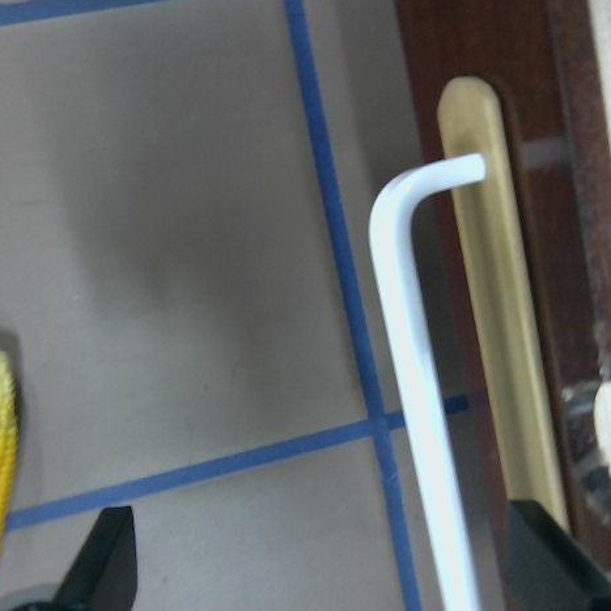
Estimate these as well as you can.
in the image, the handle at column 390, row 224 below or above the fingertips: above
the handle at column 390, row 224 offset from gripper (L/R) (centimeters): right: 2
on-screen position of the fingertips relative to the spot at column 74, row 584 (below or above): above
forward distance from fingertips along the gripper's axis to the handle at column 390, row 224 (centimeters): 2
